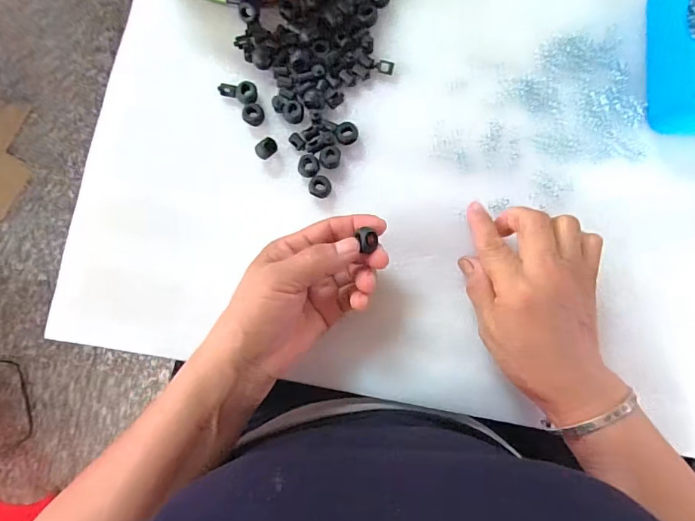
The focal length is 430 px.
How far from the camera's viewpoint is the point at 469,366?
333mm

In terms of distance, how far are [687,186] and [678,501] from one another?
0.227 meters

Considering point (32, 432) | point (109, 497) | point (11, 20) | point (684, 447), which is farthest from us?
point (11, 20)

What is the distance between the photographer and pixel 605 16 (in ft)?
1.167

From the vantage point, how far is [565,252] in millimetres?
287

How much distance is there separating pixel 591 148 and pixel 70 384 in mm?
968

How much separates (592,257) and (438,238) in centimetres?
10.7

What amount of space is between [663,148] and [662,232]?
6.6 centimetres

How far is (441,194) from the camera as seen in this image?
0.345 metres

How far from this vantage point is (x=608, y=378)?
28.6 cm

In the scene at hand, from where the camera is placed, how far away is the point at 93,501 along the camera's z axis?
0.259 meters

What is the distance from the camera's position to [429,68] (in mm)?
356

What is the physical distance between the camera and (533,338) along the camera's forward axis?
27.8 cm

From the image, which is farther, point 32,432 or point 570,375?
point 32,432

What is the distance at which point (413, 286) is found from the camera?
34.1cm

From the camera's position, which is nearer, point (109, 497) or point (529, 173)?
point (109, 497)

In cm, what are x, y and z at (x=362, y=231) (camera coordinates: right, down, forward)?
(1.0, -1.9, 28.4)

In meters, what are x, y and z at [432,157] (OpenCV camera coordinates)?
(0.068, -0.083, 0.348)

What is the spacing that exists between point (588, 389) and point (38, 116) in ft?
3.811

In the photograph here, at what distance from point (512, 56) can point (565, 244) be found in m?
0.171

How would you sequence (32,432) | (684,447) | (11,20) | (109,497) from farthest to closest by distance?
(11,20) → (32,432) → (684,447) → (109,497)

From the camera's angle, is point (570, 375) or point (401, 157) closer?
point (570, 375)

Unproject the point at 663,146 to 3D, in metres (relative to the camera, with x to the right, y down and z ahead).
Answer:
(0.249, -0.090, 0.340)
